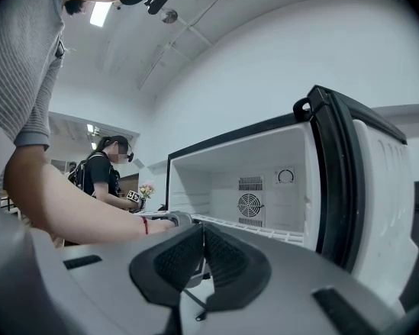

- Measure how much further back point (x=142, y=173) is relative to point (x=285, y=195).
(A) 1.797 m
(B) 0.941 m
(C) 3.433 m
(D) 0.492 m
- A
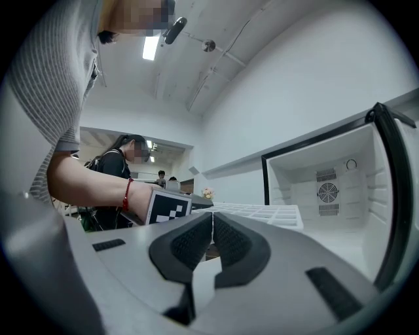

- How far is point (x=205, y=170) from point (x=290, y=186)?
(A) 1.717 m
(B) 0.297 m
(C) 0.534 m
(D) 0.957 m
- A
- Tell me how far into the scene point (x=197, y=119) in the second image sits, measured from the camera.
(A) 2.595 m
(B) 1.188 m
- A
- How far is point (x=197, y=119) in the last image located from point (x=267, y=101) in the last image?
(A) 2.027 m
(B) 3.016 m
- A
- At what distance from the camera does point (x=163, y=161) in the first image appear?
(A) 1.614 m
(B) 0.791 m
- A
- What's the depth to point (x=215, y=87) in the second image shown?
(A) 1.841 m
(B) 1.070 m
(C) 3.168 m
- A
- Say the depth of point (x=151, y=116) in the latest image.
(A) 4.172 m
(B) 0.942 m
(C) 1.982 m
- C
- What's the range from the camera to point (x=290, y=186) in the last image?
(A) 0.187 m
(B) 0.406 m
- B
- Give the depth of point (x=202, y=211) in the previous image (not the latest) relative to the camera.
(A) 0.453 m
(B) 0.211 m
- A
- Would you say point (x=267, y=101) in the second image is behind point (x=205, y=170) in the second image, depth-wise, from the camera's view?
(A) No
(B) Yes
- A
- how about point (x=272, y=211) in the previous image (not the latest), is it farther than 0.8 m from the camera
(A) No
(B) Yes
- A
